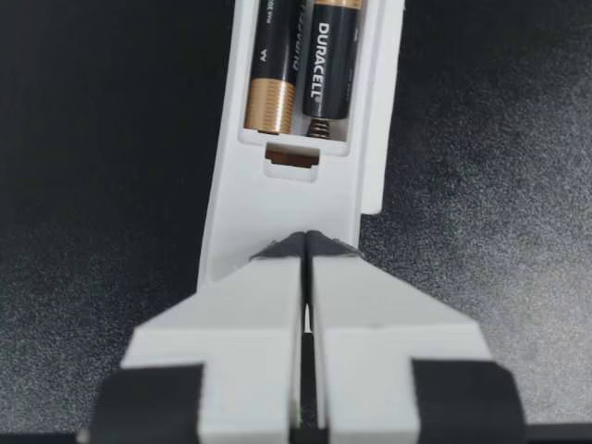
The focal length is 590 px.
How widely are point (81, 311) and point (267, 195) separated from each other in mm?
75

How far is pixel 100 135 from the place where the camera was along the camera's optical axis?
0.189 metres

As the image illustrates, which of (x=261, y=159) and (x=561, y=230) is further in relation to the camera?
(x=561, y=230)

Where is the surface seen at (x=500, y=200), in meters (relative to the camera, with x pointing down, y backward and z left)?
(-0.006, -0.193, -0.061)

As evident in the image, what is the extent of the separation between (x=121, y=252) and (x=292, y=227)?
0.063 metres

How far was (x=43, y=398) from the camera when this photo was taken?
0.183m

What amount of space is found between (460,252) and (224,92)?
0.304ft

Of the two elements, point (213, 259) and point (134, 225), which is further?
point (134, 225)

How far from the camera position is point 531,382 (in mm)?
189

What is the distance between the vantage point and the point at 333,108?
0.162 metres

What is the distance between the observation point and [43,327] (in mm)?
185

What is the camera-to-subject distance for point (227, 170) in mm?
159

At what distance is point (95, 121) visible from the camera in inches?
7.44

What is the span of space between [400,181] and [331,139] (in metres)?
0.036

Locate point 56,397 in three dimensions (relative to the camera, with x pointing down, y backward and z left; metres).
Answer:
(0.056, -0.183, 0.080)

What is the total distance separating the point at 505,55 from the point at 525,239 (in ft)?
0.202

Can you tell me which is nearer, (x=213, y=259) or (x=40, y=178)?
(x=213, y=259)

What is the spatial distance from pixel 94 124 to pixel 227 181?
59 mm

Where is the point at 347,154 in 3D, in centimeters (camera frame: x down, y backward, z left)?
(-1.8, -16.2, -0.9)

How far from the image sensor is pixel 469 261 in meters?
0.191

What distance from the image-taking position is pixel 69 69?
7.45 inches
